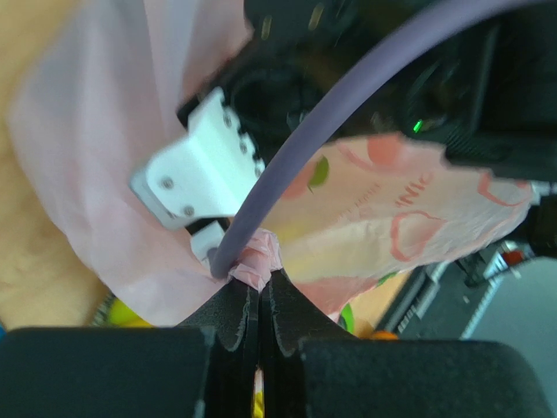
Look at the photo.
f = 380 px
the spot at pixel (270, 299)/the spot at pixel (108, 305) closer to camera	spot at pixel (270, 299)
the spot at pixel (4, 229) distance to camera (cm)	31
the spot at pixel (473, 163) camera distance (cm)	16
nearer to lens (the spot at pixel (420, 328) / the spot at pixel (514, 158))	spot at pixel (514, 158)
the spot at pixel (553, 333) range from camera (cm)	71
